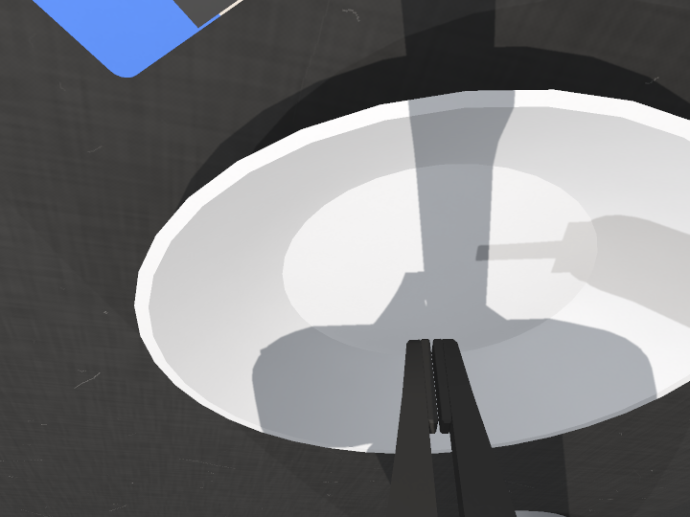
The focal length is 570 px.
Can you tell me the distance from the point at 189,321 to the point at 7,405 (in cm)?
12.7

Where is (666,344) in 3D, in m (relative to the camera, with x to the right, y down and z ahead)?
(0.087, 0.023, 0.155)

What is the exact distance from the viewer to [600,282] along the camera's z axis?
0.154 meters

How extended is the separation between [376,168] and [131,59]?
0.051 metres

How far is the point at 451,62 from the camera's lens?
10.8 cm

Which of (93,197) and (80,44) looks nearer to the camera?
(80,44)

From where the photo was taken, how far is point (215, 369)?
16.0 centimetres

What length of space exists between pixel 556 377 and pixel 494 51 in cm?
11.2

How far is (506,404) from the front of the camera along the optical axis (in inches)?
7.41

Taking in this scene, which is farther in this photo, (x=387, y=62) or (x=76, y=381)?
(x=76, y=381)

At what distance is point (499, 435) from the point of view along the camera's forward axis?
0.192 meters

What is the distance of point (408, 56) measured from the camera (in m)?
0.107

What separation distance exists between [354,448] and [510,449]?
103mm

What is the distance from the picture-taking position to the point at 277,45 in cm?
10.5

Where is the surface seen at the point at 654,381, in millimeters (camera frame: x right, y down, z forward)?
(88, 35, 163)

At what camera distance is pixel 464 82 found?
0.366 ft

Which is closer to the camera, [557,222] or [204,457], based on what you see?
[557,222]
